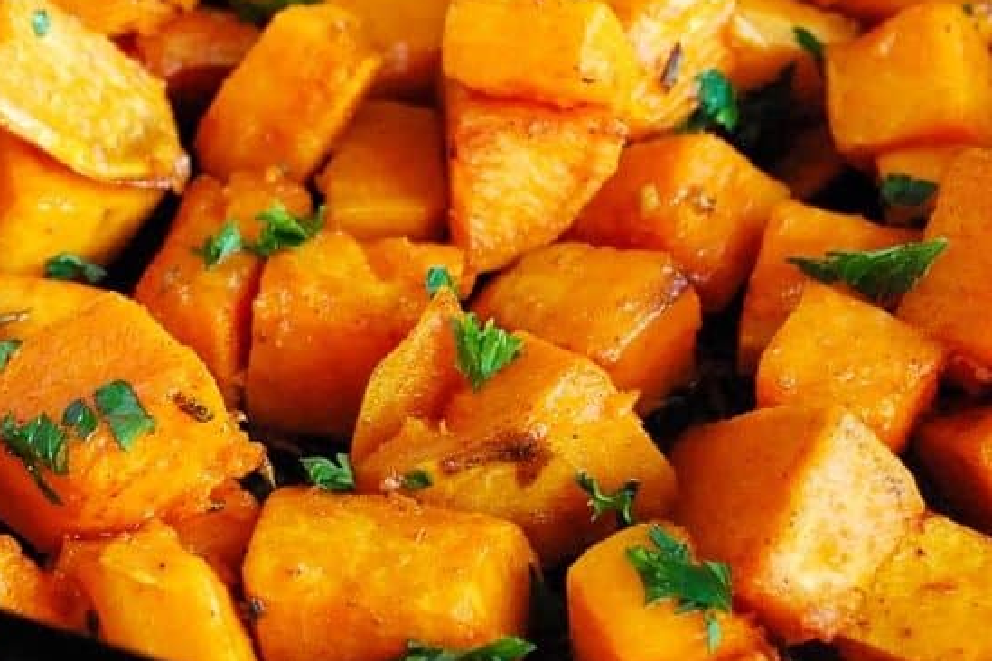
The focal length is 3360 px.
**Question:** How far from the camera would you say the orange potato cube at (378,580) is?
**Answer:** Looks like 29.2 centimetres.

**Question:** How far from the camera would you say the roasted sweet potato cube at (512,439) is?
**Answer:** Looks like 30.4 centimetres.

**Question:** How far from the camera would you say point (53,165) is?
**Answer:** Looks like 33.4 centimetres.

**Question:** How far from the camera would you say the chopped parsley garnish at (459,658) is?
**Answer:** Looks like 28.9 centimetres.

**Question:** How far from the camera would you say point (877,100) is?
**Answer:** Looks like 33.9 centimetres.

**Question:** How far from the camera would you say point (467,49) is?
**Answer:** Looks like 33.0 centimetres.

